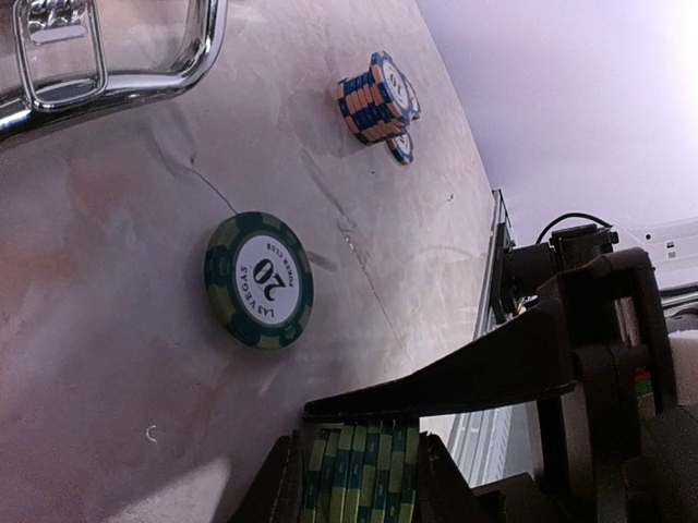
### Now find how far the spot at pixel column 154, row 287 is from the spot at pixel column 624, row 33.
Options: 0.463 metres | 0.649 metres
0.649 metres

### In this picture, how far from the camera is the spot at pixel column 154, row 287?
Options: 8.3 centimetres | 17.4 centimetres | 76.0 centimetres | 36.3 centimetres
8.3 centimetres

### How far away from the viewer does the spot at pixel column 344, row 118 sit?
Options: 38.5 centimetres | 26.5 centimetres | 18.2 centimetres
18.2 centimetres

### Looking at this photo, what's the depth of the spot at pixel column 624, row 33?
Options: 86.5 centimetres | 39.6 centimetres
39.6 centimetres

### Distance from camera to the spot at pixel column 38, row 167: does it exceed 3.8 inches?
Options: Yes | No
No

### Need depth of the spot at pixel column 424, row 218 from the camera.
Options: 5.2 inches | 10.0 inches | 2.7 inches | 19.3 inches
10.0 inches

